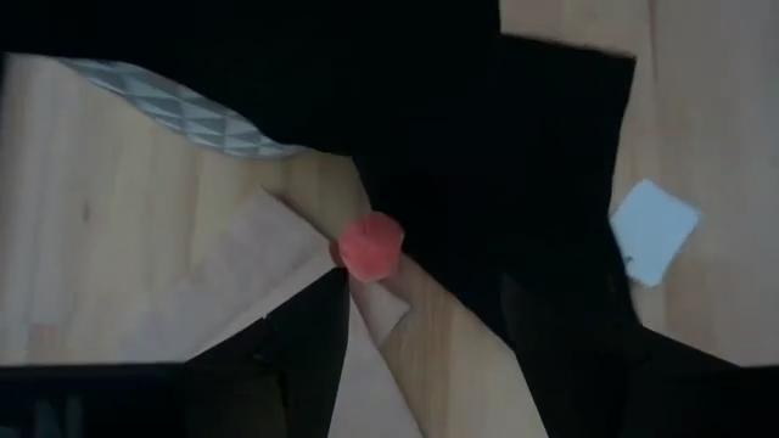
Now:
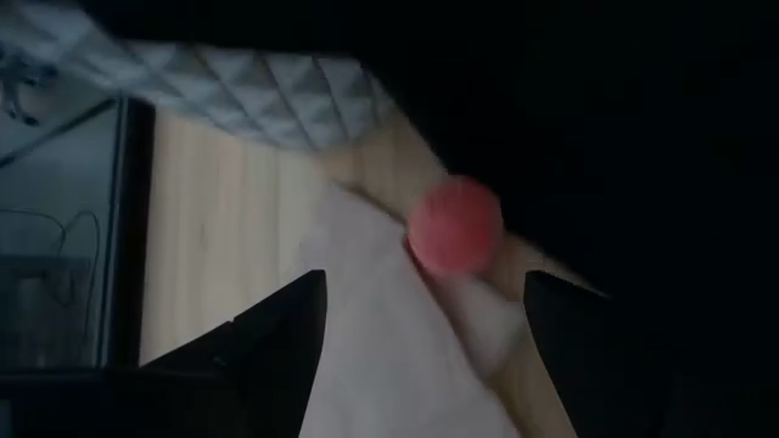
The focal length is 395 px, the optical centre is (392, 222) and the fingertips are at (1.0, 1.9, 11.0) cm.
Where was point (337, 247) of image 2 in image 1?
[263, 246]
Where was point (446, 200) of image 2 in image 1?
[377, 231]
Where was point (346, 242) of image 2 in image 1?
[273, 243]
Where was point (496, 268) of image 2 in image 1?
[393, 277]
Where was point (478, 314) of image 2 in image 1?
[379, 306]
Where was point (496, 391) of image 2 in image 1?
[384, 358]
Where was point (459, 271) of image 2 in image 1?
[372, 278]
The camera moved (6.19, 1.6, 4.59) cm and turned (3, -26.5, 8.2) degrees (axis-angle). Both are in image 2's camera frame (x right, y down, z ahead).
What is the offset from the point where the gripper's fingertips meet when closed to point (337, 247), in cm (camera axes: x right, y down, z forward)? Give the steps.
Match in image 1: (263, 246)
Lens distortion: small
Corrected for the turn = (263, 246) rotated by (-3, 26.5, -8.2) degrees = (456, 270)
Disparity in x = 456 − 337 = 119 px
Pixels from centre = 456 − 392 = 64 px
Depth = (focal length × move right − pixels from centre × move ahead) ÷ disparity = (395 × 6.19 − 64 × 4.59) ÷ 119 = (2445.05 − 293.76) ÷ 119 = 2151.29 ÷ 119 = 18.1 cm
Right of the camera = (x − centre x) × depth ÷ focal length = (337 − 392) × 18.1 ÷ 395 = -2.5 cm
Down from the camera = (y − centre y) × depth ÷ focal length = (247 − 222) × 18.1 ÷ 395 = 1.1 cm
From the fingertips = (right, down, depth) − fingertips = (-2.5, 1.1, 18.1) − (1.0, 1.9, 11.0) = (-3.5, -0.8, 7.1) cm
Would closing now pinch that exact spot? no
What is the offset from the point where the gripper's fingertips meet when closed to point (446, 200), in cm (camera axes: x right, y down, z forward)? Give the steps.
Match in image 1: (377, 231)
Lens distortion: small
Corrected for the turn = (377, 231) rotated by (-3, 26.5, -8.2) degrees = (573, 242)
Disparity in x = 573 − 446 = 127 px
Pixels from centre = 573 − 392 = 181 px
Depth = (focal length × move right − pixels from centre × move ahead) ÷ disparity = (395 × 6.19 − 181 × 4.59) ÷ 127 = (2445.05 − 830.79) ÷ 127 = 1614.26 ÷ 127 = 12.7 cm
Right of the camera = (x − centre x) × depth ÷ focal length = (446 − 392) × 12.7 ÷ 395 = 1.7 cm
Down from the camera = (y − centre y) × depth ÷ focal length = (200 − 222) × 12.7 ÷ 395 = -0.7 cm
From the fingertips = (right, down, depth) − fingertips = (1.7, -0.7, 12.7) − (1.0, 1.9, 11.0) = (0.7, -2.6, 1.7) cm
Would closing now pinch that exact spot? no
